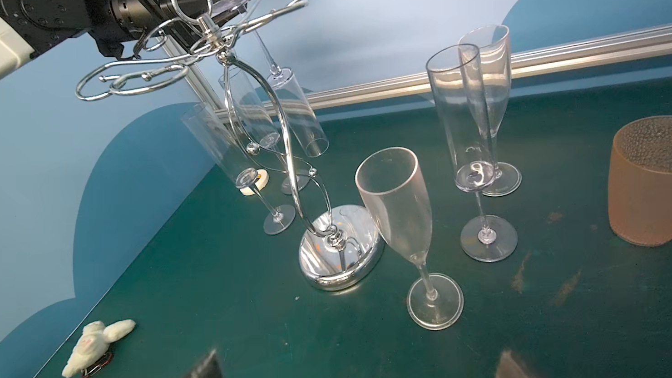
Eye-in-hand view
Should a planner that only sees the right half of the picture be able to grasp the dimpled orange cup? yes
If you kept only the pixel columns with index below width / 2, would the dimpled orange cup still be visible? no
